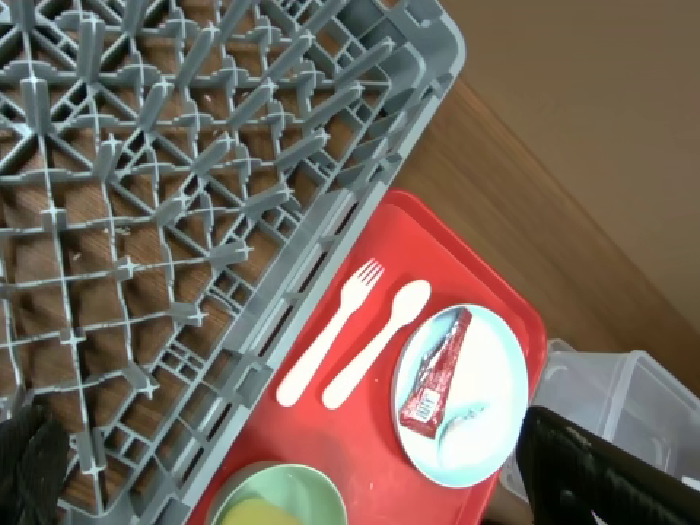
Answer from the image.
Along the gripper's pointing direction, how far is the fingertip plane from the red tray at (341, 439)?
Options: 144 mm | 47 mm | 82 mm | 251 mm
251 mm

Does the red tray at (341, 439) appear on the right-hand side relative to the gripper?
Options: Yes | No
Yes

